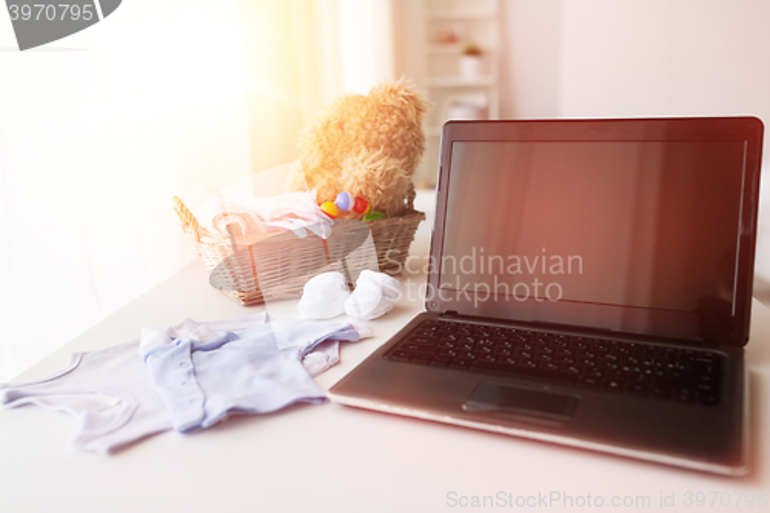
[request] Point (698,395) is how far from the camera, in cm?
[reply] Around 66.6 centimeters.
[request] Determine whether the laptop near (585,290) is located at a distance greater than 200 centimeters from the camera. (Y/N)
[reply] N.
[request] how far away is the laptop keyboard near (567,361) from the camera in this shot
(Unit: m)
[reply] Around 0.739 meters.
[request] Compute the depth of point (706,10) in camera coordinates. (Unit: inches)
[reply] Around 55.0 inches.
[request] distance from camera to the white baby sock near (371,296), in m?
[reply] Around 0.928 meters.
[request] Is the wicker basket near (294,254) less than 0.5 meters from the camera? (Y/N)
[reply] N.
